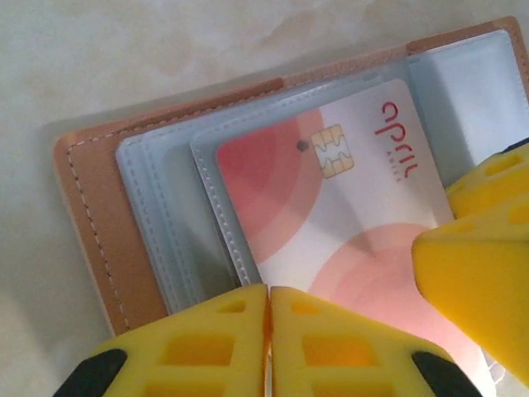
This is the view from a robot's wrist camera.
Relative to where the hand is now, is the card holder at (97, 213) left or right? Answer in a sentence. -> The side of the gripper that the card holder at (97, 213) is on is the left.
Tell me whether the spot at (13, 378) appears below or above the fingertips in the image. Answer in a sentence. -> In the image, the spot at (13, 378) is below the fingertips.
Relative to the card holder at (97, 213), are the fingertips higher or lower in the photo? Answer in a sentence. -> In the photo, the fingertips appear lower than the card holder at (97, 213).
